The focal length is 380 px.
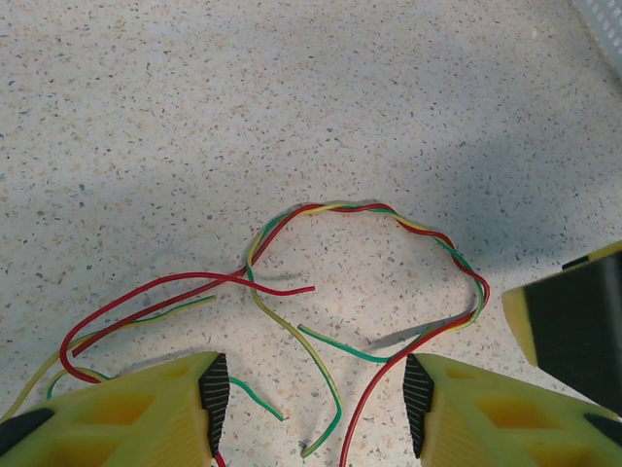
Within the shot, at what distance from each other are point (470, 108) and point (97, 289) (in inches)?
12.04

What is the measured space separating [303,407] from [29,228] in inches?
7.42

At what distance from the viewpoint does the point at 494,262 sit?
26.7 centimetres

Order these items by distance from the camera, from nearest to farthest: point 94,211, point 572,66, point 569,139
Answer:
point 94,211 < point 569,139 < point 572,66

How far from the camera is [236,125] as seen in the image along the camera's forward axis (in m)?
0.267

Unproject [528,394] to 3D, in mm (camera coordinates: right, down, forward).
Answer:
(40, 30, 69)

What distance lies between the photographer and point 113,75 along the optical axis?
10.33 inches

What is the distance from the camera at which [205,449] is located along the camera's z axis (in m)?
0.079

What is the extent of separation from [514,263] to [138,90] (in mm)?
292

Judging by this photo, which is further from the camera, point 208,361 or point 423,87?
point 423,87

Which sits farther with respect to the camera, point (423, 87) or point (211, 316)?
point (423, 87)

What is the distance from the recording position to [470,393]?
6.9 cm

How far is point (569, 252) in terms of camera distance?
0.282 meters

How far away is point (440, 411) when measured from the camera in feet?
0.228

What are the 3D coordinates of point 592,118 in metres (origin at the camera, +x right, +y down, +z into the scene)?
(0.254, -0.104, 0.338)

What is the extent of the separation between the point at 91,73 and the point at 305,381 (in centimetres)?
25.0

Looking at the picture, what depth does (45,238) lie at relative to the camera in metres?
0.217

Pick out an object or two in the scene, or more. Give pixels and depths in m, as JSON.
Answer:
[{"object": "arched braid", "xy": [389, 210], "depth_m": 0.259}]
